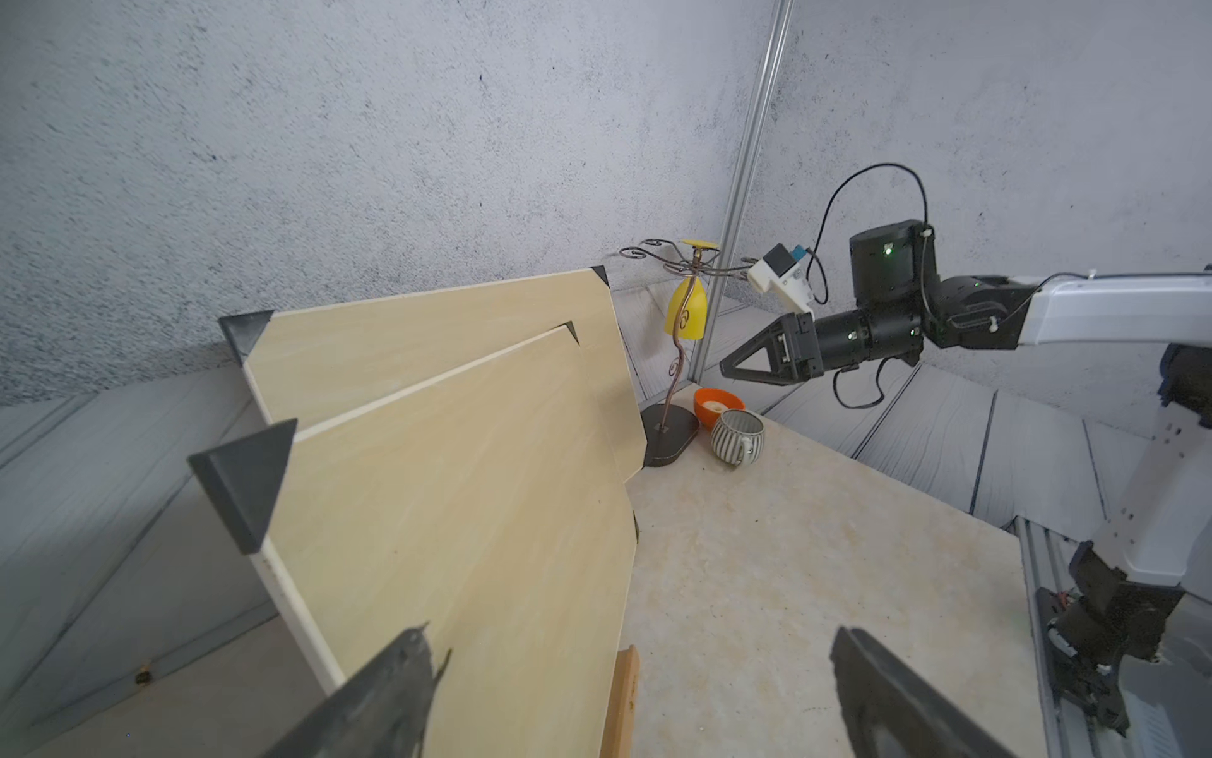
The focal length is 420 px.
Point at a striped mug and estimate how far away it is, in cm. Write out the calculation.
Location: (738, 433)
Opposite edges: (712, 432), (762, 442)
Apparent size = sqrt((762 - 712)^2 + (442 - 432)^2) = 51 px
Actual size ≈ 8.4 cm
Depth = focal length * actual size / apparent size = 420 * 8.4 / 51 = 69.2 cm
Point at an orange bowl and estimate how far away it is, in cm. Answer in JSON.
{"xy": [709, 396], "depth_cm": 85.4}
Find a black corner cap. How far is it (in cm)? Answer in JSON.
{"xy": [237, 469], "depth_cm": 12.6}
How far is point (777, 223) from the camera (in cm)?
94.3
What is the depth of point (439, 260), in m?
0.49
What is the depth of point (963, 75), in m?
0.71
